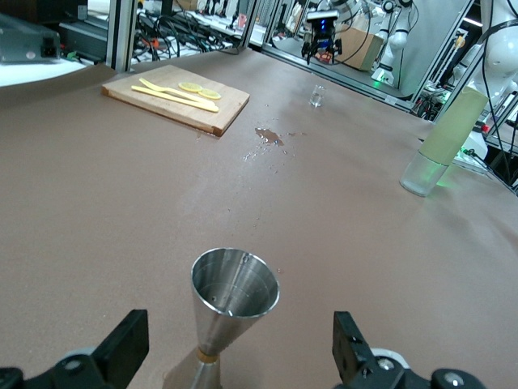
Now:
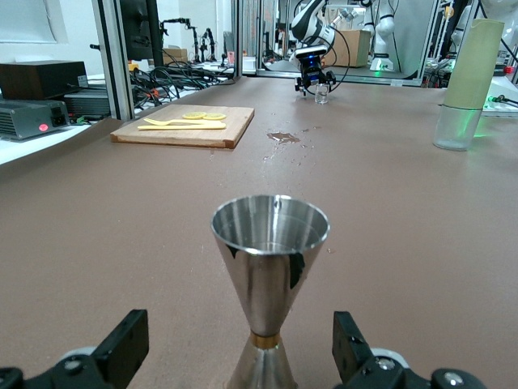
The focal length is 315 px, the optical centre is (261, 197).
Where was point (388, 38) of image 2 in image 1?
[397, 52]
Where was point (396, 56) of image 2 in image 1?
[398, 72]
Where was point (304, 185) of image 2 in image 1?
[275, 197]
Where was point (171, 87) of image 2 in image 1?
[174, 40]
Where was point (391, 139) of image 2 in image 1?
[365, 166]
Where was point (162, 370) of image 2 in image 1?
hidden
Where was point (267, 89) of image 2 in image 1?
[268, 72]
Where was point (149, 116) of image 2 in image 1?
[144, 74]
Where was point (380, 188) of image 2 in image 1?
[339, 217]
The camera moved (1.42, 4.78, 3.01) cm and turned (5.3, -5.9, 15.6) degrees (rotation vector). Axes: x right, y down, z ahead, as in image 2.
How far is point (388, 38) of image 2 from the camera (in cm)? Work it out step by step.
Match in image 1: (397, 52)
Lens distortion: small
Corrected for the turn = (397, 52) rotated by (-5.3, 5.9, -15.6) degrees = (389, 45)
Shift in y = 45 - 38 = 7 px, too small to triangulate
Depth ≈ 263.8 cm
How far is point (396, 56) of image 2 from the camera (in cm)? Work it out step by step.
Match in image 1: (398, 72)
Lens distortion: small
Corrected for the turn = (398, 72) rotated by (-5.3, 5.9, -15.6) degrees = (396, 63)
Shift in y = 63 - 56 = 7 px, too small to triangulate
Depth ≈ 268.0 cm
